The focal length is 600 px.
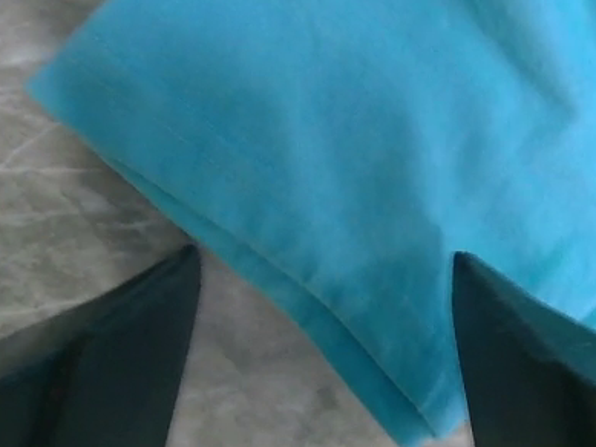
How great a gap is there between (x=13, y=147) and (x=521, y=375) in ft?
0.36

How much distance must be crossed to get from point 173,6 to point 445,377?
0.406 ft

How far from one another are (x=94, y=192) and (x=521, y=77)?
10.4cm

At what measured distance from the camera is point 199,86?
12.9 cm

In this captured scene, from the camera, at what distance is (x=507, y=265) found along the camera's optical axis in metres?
0.17

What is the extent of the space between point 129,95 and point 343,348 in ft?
0.29

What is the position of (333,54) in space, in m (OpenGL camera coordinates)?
(0.008, 0.037, -0.130)

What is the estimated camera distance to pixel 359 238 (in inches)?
6.14

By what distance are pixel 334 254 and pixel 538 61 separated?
0.228 feet

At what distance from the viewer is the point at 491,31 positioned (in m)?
0.13

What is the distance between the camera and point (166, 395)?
0.421 ft

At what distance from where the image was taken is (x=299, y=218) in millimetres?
150

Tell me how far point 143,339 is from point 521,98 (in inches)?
4.00

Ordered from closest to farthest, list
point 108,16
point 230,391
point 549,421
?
point 549,421
point 108,16
point 230,391

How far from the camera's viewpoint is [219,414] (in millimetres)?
186

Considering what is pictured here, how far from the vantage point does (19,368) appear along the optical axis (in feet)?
0.26

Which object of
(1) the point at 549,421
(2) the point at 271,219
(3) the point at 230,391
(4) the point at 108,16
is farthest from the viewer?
(3) the point at 230,391

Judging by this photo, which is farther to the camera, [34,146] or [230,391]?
[230,391]

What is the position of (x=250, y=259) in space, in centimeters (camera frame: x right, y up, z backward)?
(-1.2, -0.9, -15.4)

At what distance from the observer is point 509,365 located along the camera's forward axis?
92 millimetres

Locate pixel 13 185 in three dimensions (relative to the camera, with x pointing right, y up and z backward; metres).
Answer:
(-0.063, 0.008, -0.137)

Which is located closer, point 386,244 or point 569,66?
point 569,66

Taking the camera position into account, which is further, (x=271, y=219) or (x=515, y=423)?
(x=271, y=219)
